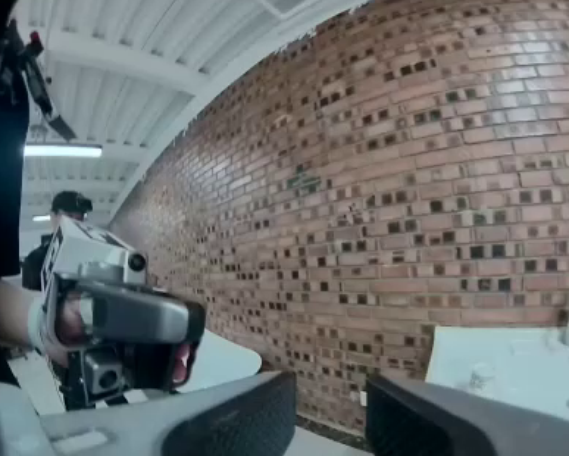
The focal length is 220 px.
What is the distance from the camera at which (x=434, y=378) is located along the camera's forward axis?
17.01 inches

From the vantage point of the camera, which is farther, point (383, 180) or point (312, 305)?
point (312, 305)

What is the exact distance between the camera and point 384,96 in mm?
846

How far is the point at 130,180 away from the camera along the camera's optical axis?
3.52 m

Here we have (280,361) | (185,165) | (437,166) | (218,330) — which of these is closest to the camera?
(437,166)

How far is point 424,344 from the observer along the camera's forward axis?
70.4cm

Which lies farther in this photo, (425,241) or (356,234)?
(356,234)

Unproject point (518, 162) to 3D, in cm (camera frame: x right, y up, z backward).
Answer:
(77.2, 26.5, -50.8)

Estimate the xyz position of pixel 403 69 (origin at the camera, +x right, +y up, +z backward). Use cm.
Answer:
(46.8, 70.0, -78.6)

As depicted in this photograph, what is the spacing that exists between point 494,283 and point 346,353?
736 millimetres

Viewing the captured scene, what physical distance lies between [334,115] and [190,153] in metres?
1.44

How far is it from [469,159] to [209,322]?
2.05 meters

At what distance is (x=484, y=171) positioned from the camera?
0.59 meters

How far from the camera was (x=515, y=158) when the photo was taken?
1.687 ft

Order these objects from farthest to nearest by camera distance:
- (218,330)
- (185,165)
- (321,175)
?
(185,165) → (218,330) → (321,175)

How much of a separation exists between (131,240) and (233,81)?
10.357ft

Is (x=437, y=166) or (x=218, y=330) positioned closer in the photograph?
(x=437, y=166)

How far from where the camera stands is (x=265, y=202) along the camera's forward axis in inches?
51.38

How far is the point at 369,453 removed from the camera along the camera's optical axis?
78.8 centimetres

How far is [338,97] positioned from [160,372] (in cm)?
117.3

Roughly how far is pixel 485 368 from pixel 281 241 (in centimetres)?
106.2

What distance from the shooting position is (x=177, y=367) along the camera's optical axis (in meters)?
0.15

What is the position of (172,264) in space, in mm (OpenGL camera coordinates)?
(-1172, -345, -2260)
